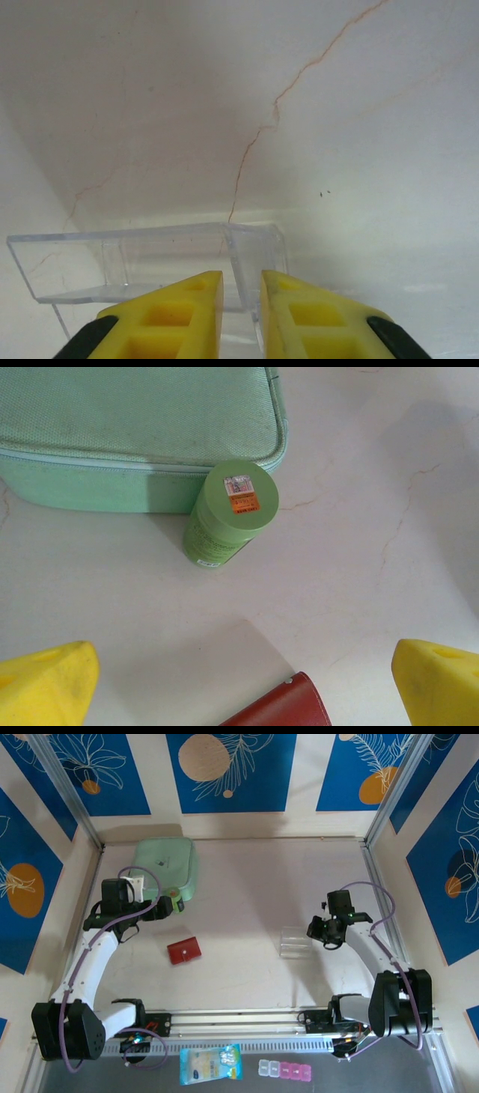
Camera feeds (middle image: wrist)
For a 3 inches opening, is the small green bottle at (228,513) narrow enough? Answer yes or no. Yes.
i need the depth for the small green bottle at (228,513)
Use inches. About 6.8 inches.
